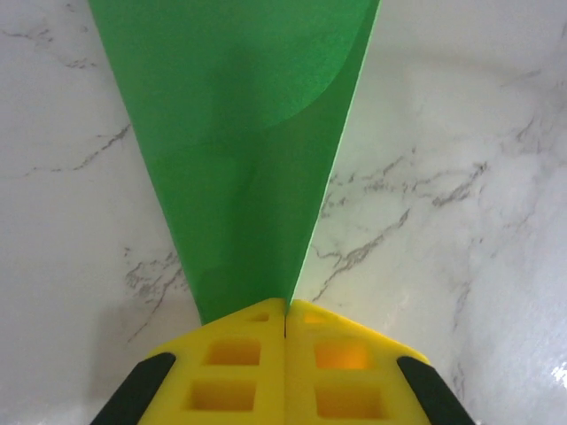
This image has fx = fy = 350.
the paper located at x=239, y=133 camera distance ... 10.0 cm.
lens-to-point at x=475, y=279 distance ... 11.7 cm.
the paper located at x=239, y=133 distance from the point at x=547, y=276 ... 12.1 cm.
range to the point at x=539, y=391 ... 11.6 cm.
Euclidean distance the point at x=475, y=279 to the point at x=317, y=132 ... 7.3 cm.
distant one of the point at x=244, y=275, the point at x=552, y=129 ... The point at x=552, y=129.
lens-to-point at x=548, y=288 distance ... 12.5 cm.
